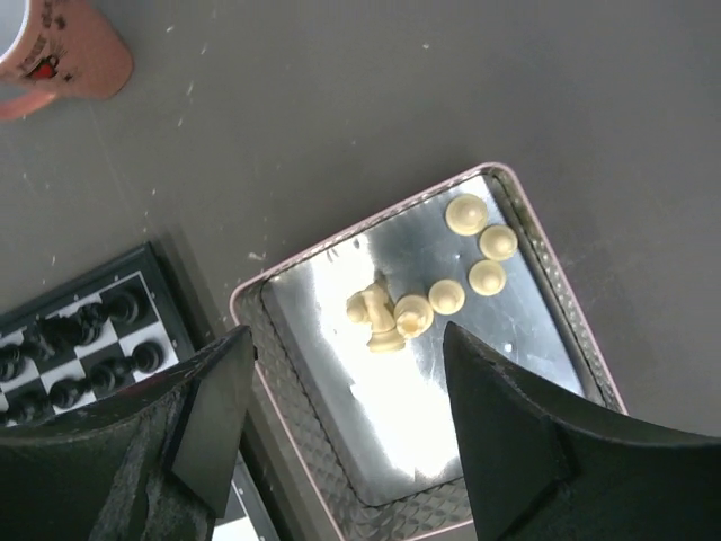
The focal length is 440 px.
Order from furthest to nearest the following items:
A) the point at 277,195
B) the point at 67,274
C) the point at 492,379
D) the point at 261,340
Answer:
1. the point at 67,274
2. the point at 277,195
3. the point at 261,340
4. the point at 492,379

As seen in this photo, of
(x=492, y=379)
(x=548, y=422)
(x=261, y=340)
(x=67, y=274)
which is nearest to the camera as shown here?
(x=548, y=422)

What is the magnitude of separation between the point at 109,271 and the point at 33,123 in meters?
0.132

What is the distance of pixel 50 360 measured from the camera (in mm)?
308

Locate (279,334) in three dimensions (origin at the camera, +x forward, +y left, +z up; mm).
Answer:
(295, 54, -40)

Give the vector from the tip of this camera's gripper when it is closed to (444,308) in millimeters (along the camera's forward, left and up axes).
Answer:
(120, -55, -1)

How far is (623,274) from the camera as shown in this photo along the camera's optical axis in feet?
0.849

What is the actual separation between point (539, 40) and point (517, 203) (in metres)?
0.102

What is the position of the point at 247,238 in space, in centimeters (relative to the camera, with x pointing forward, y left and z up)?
(29.8, 7.6, 2.4)

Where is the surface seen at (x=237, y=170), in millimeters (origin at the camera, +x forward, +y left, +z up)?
(295, 83, 69)

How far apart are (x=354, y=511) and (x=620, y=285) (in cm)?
21.5

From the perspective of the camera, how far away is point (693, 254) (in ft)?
0.824

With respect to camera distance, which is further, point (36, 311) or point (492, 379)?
point (36, 311)

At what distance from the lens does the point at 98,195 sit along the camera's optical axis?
1.033 feet

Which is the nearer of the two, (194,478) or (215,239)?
(194,478)

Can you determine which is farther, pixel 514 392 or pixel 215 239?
pixel 215 239

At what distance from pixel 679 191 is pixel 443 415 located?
0.192 meters

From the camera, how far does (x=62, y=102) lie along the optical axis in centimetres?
31.4

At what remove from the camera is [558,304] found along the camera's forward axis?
26.3 centimetres

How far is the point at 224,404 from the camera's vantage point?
11.3 centimetres

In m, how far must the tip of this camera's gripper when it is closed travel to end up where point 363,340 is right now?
0.140

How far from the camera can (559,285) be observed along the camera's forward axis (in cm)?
24.4

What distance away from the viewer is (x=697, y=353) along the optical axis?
255mm

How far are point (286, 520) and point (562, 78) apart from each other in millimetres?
339

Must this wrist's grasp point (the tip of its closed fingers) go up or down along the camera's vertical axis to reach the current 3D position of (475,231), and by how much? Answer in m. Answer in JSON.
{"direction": "up", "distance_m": 0.045}

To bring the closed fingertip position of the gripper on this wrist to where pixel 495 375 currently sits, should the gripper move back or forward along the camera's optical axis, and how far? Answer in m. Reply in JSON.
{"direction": "back", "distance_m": 0.049}

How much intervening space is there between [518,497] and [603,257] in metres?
0.217
